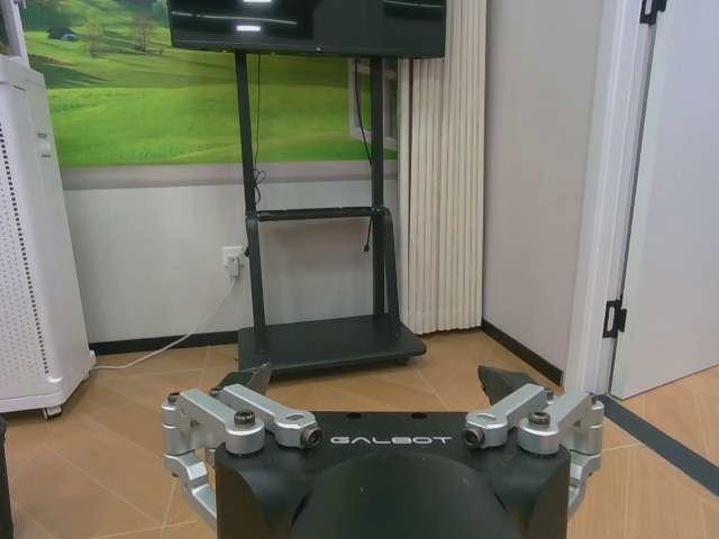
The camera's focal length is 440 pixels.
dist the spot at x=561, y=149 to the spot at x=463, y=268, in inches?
26.1 inches
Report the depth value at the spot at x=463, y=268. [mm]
1938 millimetres
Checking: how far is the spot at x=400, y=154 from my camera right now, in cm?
178.1 centimetres
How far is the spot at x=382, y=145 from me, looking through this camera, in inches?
69.8 inches
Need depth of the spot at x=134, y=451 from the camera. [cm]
121.5 centimetres
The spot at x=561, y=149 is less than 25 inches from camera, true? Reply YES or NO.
NO
